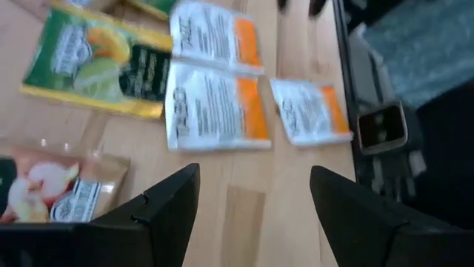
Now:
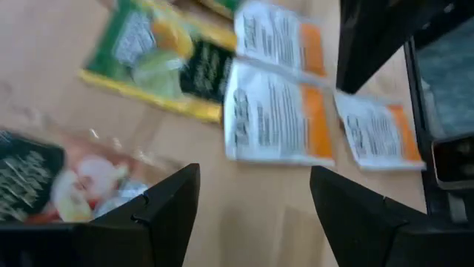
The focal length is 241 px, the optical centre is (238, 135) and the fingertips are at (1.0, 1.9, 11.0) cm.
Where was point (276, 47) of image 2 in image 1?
[212, 43]
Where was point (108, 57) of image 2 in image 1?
[46, 70]
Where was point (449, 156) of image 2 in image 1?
[369, 126]
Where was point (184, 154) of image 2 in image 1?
[130, 150]
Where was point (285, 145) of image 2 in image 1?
[223, 133]
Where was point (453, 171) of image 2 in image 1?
[372, 138]
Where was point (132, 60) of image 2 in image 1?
[71, 70]
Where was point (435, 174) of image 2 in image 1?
[359, 142]
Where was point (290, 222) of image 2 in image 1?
[232, 198]
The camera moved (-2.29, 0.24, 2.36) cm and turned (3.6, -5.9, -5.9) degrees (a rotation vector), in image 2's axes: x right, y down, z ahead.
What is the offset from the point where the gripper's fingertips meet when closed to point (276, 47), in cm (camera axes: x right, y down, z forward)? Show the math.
In image 1: (212, 43)
Lens distortion: small
With the camera's turn undone = (212, 43) rotated by (-3.6, 5.9, 5.9) degrees = (246, 59)
Disparity in x = 246 − 276 = -30 px
Pixels from centre = 246 − 238 = 8 px
Depth = (focal length × move right − pixels from centre × move ahead) / disparity = (241 × (-2.29) − 8 × 2.36) / (-30) = (-551.89 − 18.88) / (-30) = -570.77 / (-30) = 19.0 cm
Right of the camera = (x − centre x) × depth / focal length = (276 − 238) × 19.0 / 241 = 3.0 cm
Down from the camera = (y − centre y) × depth / focal length = (47 − 135) × 19.0 / 241 = -6.9 cm
Offset = (right, down, depth) − fingertips = (3.0, -6.9, 19.0) − (1.0, 1.9, 11.0) = (2.0, -8.8, 8.0) cm
Between the fingers? no
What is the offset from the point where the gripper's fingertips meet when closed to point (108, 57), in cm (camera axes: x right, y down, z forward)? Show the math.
In image 1: (46, 70)
Lens distortion: small
With the camera's turn undone = (46, 70) rotated by (-3.6, 5.9, 5.9) degrees = (92, 73)
Disparity in x = 92 − 108 = -16 px
Pixels from centre = 92 − 238 = -146 px
Depth = (focal length × move right − pixels from centre × move ahead) / disparity = (241 × (-2.29) − (-146) × 2.36) / (-16) = (-551.89 − (-344.56)) / (-16) = -207.33 / (-16) = 13.0 cm
Right of the camera = (x − centre x) × depth / focal length = (108 − 238) × 13.0 / 241 = -7.0 cm
Down from the camera = (y − centre y) × depth / focal length = (57 − 135) × 13.0 / 241 = -4.2 cm
Offset = (right, down, depth) − fingertips = (-7.0, -4.2, 13.0) − (1.0, 1.9, 11.0) = (-8.0, -6.1, 2.0) cm
Between the fingers? no
